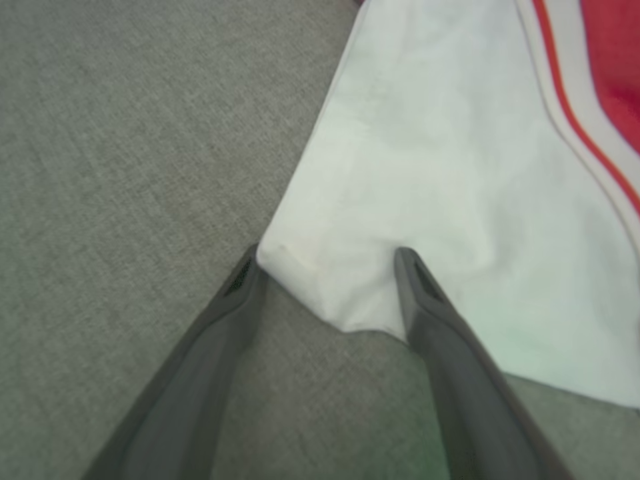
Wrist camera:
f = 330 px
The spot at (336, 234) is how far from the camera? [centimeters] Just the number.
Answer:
10.3
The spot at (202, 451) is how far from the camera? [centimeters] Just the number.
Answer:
6.4
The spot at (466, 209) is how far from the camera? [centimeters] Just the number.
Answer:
10.8
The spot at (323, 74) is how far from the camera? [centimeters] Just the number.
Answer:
12.7
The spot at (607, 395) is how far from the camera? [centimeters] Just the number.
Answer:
9.3
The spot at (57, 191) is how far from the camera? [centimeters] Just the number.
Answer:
10.0
